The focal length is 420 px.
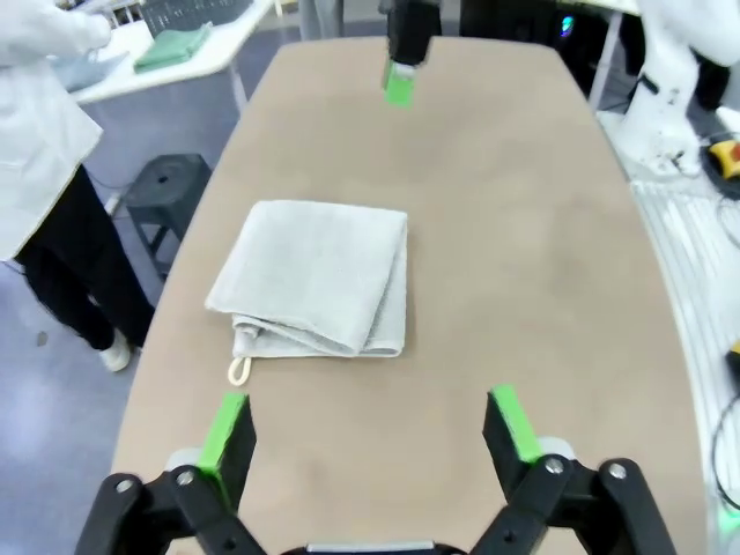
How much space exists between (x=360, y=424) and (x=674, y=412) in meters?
0.321

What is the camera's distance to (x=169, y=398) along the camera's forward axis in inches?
15.09

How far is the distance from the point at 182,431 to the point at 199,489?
1.077 feet

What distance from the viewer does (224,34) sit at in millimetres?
921

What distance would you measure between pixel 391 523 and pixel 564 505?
26.9cm

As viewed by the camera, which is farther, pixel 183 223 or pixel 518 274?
pixel 183 223

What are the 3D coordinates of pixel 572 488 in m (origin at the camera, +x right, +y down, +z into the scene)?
(0.050, 0.050, 0.086)

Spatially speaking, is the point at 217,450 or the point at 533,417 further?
the point at 533,417

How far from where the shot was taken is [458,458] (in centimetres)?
33.8

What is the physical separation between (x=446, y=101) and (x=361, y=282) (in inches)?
15.20

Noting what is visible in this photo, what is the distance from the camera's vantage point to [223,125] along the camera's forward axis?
7.180 ft

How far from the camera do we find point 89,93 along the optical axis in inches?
33.23

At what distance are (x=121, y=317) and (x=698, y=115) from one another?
169.5cm

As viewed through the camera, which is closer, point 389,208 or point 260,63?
point 389,208

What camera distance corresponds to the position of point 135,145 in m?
2.185

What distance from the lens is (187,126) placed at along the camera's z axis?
2.221m

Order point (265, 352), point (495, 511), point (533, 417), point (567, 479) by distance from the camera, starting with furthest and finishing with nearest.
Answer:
point (265, 352)
point (533, 417)
point (495, 511)
point (567, 479)

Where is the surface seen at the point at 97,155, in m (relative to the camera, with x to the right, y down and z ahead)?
(-1.727, -0.823, 2.186)

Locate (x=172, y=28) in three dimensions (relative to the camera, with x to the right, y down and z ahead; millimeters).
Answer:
(-565, -738, 952)

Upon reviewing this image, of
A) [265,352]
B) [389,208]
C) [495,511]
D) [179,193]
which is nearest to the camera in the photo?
[495,511]

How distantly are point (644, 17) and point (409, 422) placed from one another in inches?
31.95

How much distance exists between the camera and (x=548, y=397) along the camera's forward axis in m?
0.361

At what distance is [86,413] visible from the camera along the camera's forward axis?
127.8 centimetres
